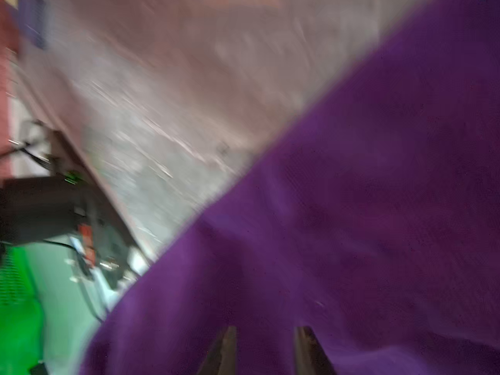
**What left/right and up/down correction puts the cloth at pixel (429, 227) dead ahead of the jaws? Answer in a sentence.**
The alignment correction needed for the cloth at pixel (429, 227) in the gripper frame is 6.1 centimetres to the right and 3.5 centimetres up.

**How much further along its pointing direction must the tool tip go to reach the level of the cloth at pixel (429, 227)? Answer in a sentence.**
Projected onto the approach axis, the distance from the fingertips to the cloth at pixel (429, 227) comes to 1.9 centimetres.

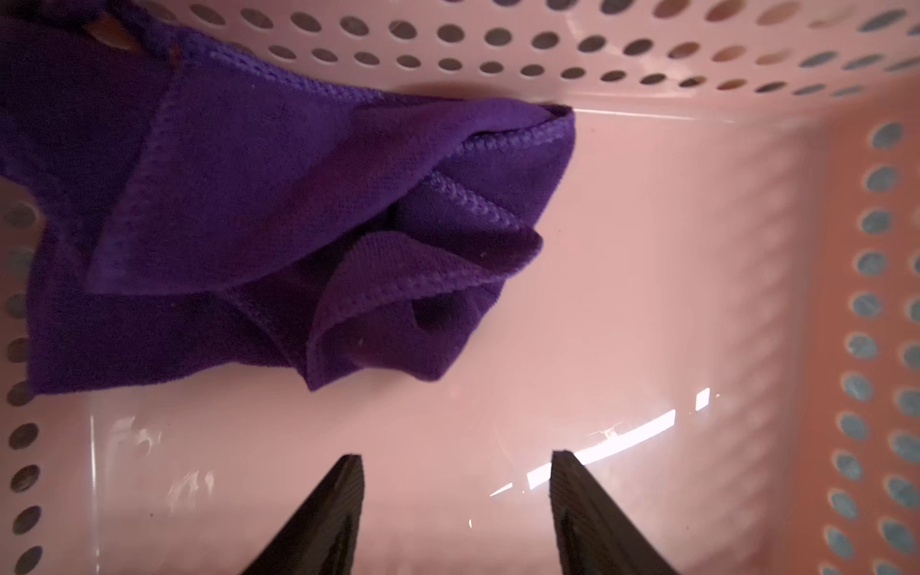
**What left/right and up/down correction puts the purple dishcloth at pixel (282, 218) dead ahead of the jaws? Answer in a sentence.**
The alignment correction needed for the purple dishcloth at pixel (282, 218) in the gripper frame is 5.2 centimetres to the left and 6.1 centimetres up.

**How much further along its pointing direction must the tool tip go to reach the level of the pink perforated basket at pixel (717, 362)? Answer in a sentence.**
Projected onto the approach axis, the distance from the fingertips to the pink perforated basket at pixel (717, 362) comes to 5.3 centimetres.

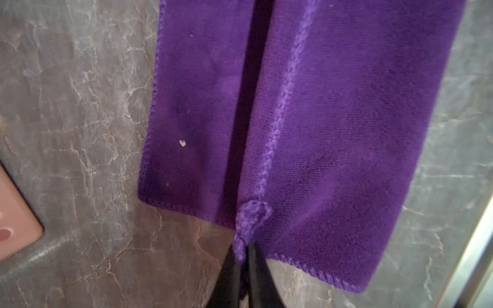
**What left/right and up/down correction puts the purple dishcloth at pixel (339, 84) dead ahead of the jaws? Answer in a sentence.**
The alignment correction needed for the purple dishcloth at pixel (339, 84) in the gripper frame is 5.1 centimetres to the right and 7.7 centimetres up.

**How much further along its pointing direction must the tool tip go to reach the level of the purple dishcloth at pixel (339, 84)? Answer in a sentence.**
Projected onto the approach axis, the distance from the fingertips to the purple dishcloth at pixel (339, 84) comes to 3.5 centimetres.

